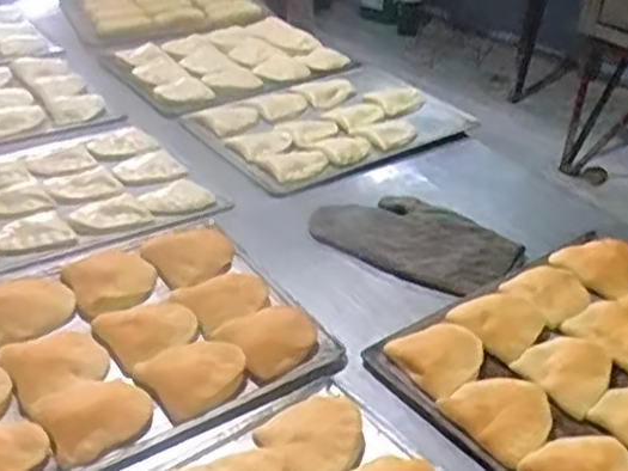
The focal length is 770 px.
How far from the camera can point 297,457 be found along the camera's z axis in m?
0.726

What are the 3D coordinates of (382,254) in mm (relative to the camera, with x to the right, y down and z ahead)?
(90, 25, 1014)

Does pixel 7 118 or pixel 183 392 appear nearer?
pixel 183 392

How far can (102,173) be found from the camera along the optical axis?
1.202 m

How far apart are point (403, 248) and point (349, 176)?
227 millimetres

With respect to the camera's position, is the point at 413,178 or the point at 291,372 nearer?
the point at 291,372

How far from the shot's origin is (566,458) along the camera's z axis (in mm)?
724

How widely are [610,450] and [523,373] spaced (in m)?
0.134

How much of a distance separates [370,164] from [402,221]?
0.211m

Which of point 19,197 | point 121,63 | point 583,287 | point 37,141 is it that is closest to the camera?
point 583,287

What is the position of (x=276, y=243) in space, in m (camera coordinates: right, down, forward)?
(-0.051, 0.011, 1.061)

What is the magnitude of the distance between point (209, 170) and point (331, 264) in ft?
1.088

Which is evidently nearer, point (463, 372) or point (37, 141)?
point (463, 372)

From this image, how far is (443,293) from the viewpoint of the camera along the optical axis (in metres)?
0.935

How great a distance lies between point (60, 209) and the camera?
3.719ft

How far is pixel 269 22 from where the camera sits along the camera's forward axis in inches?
70.94

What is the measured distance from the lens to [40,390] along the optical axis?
2.614 ft

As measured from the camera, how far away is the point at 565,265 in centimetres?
100.7

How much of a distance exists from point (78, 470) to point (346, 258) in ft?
1.424

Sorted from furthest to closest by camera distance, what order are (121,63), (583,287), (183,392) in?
1. (121,63)
2. (583,287)
3. (183,392)

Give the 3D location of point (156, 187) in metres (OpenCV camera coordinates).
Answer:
(-0.239, -0.073, 1.171)

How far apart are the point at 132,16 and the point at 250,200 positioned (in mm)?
800

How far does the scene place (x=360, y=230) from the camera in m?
1.043
